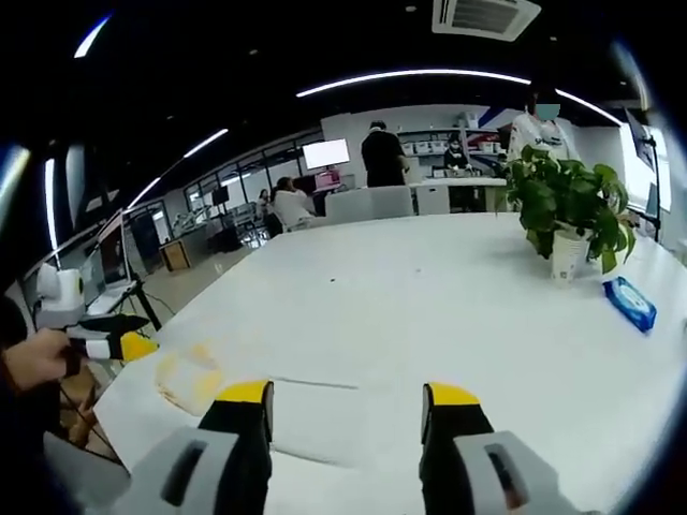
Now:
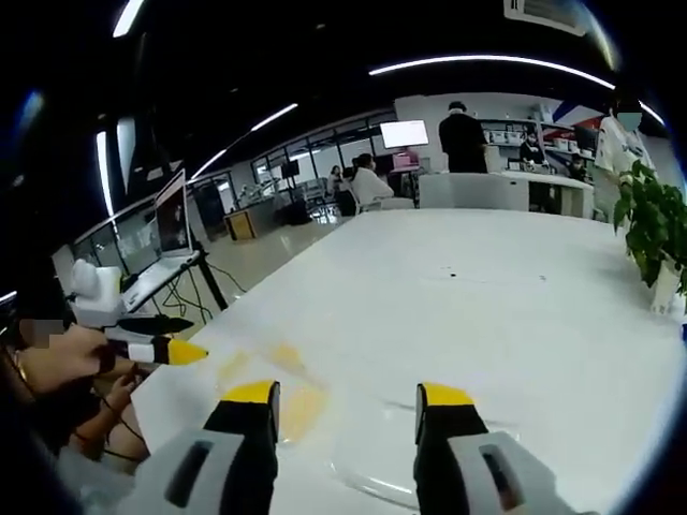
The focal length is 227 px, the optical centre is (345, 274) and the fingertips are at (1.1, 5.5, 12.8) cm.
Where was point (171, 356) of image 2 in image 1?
[124, 351]
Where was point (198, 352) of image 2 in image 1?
[148, 345]
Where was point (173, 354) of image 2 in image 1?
[126, 348]
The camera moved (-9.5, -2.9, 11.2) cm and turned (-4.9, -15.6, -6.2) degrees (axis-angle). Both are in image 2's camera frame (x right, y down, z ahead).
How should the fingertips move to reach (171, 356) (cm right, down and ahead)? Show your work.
Same point in image 1: (124, 351)
Lens distortion: noticeable, but triangulation still works here
Corrected for the turn = (124, 351) rotated by (4.9, 15.6, 6.2) degrees = (219, 302)
Disparity in y = 302 - 356 = -54 px
Pixels from centre = 302 - 274 = 28 px
Depth = (focal length · move down - pixels from centre · move ahead) / disparity = (227 · (-2.9) - 28 · 11.2) / (-54) = (-658.3 - 313.6) / (-54) = -971.9 / (-54) = 18.0 cm
Right of the camera ≈ -19.0 cm
Down from the camera ≈ 8.9 cm
Offset = (right, down, depth) - fingertips = (-19.0, 8.9, 18.0) - (1.1, 5.5, 12.8) = (-20.1, 3.4, 5.2) cm
Between the fingers? no
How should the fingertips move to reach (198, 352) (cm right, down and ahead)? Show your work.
Same point in image 1: (148, 345)
Lens distortion: too large to triangulate
Depth by eye ≈ 20.4 cm
Right of the camera ≈ -16.6 cm
Down from the camera ≈ 8.7 cm
Offset = (right, down, depth) - fingertips = (-16.6, 8.7, 20.4) - (1.1, 5.5, 12.8) = (-17.7, 3.2, 7.6) cm
Between the fingers? no
